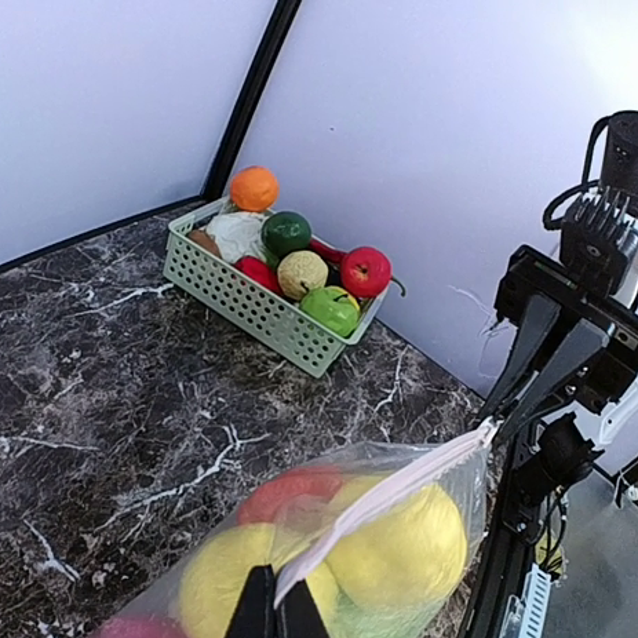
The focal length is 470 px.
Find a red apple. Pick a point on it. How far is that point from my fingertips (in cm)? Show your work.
Where the fingertips would meet: at (276, 583), depth ≈ 9.2 cm
Red apple: at (367, 272), depth ≈ 65.8 cm
Forward = object depth − fingertip depth = 65.8 − 9.2 = 56.6 cm
Right of the fingertips ≈ 14.3 cm
Down from the fingertips ≈ -14.0 cm
Distance = √(forward² + right² + down²) = √(56.6² + 14.3² + (-14.0)²) = 60.0 cm
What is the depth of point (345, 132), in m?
0.768
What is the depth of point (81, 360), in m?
0.508
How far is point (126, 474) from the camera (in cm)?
43.0
